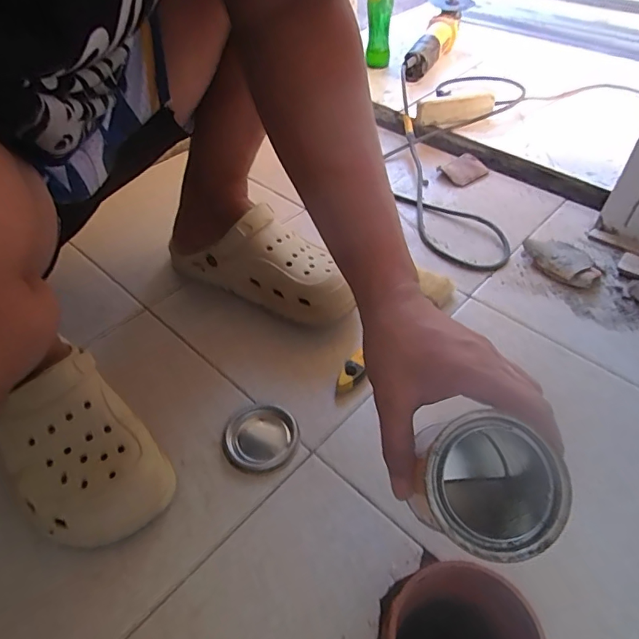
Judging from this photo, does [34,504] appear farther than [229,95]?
No

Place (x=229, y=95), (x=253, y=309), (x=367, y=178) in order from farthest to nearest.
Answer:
(x=253, y=309)
(x=229, y=95)
(x=367, y=178)

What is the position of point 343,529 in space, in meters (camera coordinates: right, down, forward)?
(0.021, 0.187, 0.411)

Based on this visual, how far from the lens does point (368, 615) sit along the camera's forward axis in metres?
0.367

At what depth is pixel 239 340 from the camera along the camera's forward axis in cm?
57.6

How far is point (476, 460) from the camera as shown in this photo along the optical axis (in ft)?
1.225

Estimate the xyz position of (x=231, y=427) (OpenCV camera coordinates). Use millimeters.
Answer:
(-90, 112, 477)

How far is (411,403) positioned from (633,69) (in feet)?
3.700

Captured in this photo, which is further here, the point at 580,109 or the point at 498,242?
the point at 580,109

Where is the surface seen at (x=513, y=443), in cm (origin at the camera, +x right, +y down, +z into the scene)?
(15.2, 9.7, 36.1)

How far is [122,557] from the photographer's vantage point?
0.397 meters

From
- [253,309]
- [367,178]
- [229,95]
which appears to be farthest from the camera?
[253,309]

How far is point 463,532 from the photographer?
266 millimetres

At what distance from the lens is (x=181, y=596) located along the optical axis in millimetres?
378

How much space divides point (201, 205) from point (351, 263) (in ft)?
0.973

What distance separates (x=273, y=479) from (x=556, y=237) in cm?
54.2

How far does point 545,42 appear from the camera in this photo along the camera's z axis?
1.133 metres

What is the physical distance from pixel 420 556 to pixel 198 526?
7.76 inches

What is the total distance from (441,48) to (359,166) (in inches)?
33.77

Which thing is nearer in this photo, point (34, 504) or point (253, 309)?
point (34, 504)

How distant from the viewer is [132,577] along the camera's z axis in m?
0.387

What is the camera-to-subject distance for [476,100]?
844 millimetres

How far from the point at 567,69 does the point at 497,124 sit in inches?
16.74
